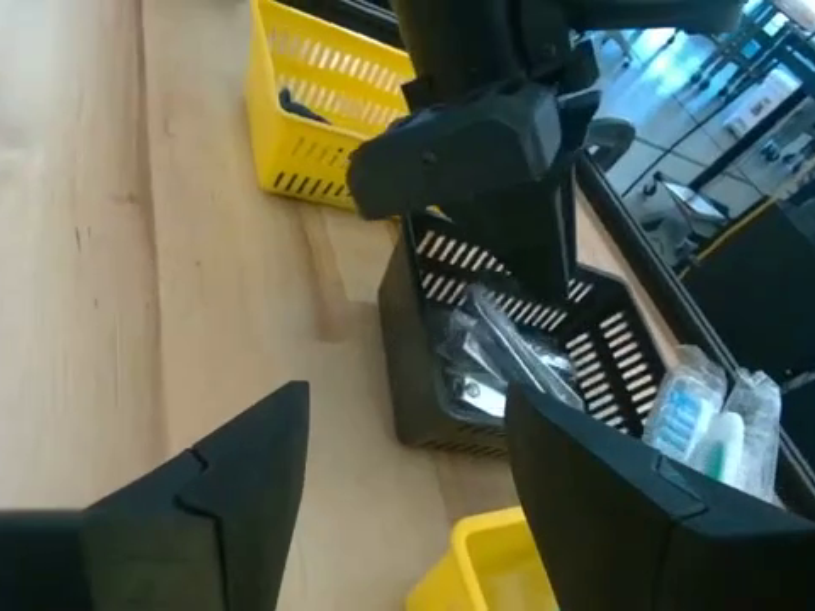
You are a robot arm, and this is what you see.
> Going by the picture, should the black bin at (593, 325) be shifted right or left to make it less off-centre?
left
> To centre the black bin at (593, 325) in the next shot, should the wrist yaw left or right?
right
